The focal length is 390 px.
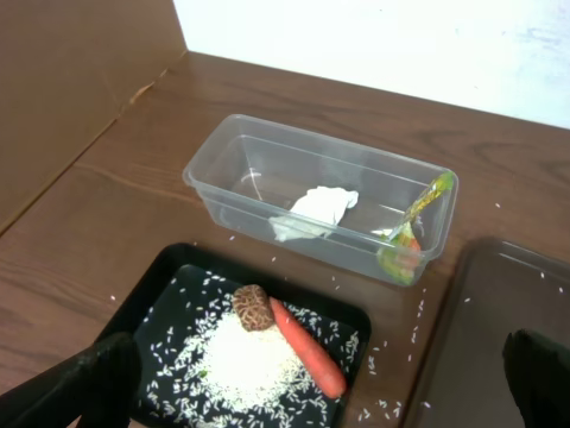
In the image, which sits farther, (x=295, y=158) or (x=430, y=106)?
(x=430, y=106)

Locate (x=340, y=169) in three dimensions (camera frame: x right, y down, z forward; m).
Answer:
(0.077, -0.061, 0.527)

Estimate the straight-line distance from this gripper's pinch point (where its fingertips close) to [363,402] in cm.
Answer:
35.2

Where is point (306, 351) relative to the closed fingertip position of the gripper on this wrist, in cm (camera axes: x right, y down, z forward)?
(1.5, 11.3, 31.7)

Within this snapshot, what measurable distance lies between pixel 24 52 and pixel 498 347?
70.4 centimetres

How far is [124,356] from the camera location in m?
0.09

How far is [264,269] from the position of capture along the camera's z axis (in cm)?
50.5

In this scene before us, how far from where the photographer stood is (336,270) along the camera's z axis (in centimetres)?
49.2

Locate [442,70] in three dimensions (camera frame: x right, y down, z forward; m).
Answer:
(0.266, -0.242, 0.625)

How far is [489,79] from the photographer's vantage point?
1.968ft

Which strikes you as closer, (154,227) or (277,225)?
(277,225)

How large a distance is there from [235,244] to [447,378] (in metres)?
0.31

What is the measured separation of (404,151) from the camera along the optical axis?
605mm

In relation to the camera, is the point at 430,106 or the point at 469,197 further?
the point at 430,106

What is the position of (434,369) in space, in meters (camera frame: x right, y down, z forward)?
(0.163, 0.170, 0.406)

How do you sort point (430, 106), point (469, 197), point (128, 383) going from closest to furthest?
1. point (128, 383)
2. point (469, 197)
3. point (430, 106)

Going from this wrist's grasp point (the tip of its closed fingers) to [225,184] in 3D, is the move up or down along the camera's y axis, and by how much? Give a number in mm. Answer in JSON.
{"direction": "up", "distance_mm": 75}

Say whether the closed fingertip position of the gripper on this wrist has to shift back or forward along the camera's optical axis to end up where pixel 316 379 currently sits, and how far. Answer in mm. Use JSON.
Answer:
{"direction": "forward", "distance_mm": 303}

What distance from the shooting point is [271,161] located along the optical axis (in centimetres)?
57.3

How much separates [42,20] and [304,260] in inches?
18.97

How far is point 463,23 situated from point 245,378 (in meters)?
0.58

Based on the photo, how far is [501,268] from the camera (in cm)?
46.7

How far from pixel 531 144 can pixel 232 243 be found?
1.640 ft

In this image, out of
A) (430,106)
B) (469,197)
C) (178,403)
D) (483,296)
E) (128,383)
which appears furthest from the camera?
(430,106)

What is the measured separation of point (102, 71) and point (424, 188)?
1.801 ft

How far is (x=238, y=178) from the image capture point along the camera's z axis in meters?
0.59

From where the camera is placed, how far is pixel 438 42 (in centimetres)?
59.2
